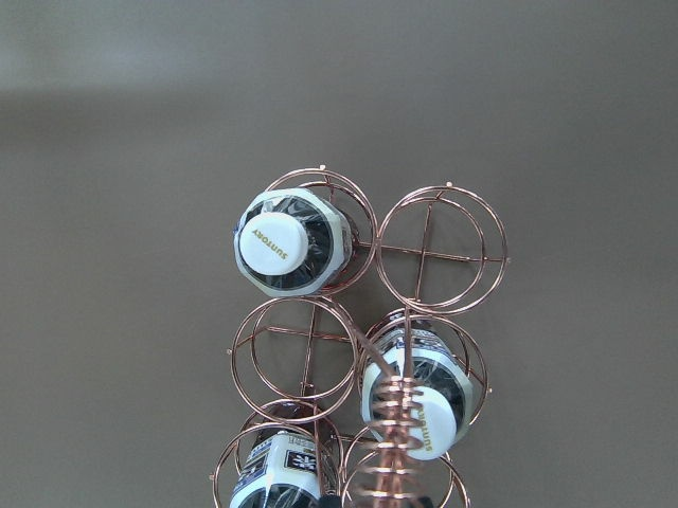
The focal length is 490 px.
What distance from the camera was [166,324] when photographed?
17.83 inches

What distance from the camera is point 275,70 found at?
0.449 metres

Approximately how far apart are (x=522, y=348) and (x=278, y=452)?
9.07 inches

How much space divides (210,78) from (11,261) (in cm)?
25.4

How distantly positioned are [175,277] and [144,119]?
149 mm

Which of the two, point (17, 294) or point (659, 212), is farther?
point (17, 294)

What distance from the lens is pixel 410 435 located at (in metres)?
0.268

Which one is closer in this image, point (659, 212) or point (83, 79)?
point (659, 212)

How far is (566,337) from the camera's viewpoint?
17.09 inches

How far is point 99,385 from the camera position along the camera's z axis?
1.496 feet

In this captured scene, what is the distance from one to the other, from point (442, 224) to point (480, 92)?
0.403 feet

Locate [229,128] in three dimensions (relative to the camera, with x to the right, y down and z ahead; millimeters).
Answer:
(-101, -117, 451)

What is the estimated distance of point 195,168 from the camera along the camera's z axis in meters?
0.452

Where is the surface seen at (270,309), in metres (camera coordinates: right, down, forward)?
(-0.063, 0.048, 0.449)

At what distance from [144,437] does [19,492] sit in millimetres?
133

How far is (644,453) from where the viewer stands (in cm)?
43.0

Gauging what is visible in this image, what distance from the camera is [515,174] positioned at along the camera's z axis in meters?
0.437

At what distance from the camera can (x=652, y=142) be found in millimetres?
431

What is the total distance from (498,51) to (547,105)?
0.212 ft

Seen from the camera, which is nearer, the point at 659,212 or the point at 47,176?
the point at 659,212

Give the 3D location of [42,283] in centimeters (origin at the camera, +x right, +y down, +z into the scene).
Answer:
(-27.7, 2.4, 45.9)
